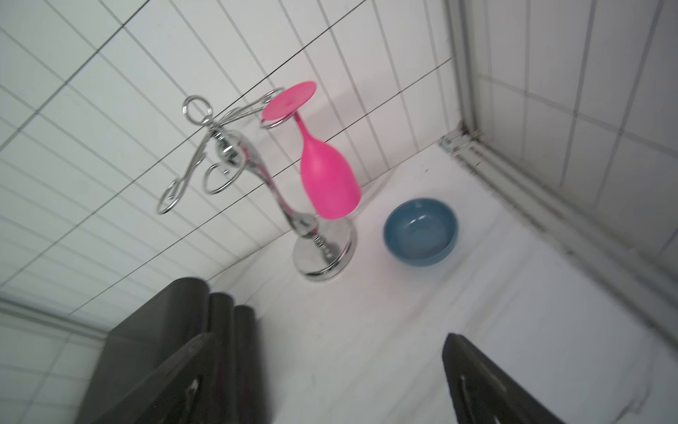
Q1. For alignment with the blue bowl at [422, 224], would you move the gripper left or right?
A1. right

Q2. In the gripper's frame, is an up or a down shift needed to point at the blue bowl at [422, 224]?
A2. down

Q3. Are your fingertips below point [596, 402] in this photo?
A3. no

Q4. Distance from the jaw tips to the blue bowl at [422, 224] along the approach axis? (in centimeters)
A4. 30.9

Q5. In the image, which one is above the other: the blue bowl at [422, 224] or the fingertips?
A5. the blue bowl at [422, 224]

